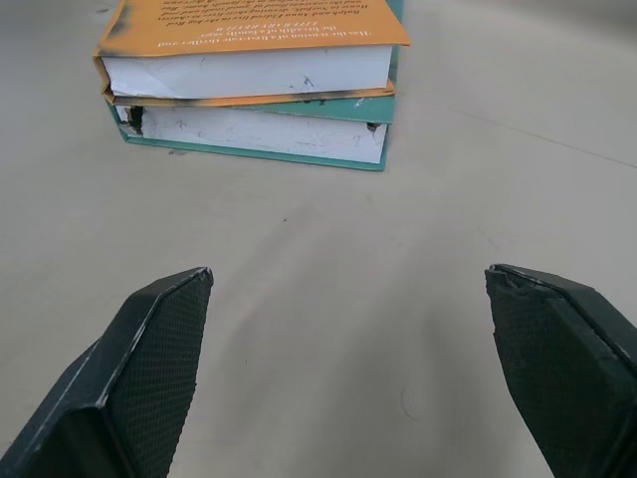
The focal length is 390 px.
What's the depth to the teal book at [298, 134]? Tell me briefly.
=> Maybe 21.6 cm.
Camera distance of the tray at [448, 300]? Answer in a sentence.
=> No tray in view, so I can't say.
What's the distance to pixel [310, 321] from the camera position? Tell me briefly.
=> Close to 15.6 cm.
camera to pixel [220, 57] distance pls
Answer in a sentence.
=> It's roughly 19.2 cm from the lens.
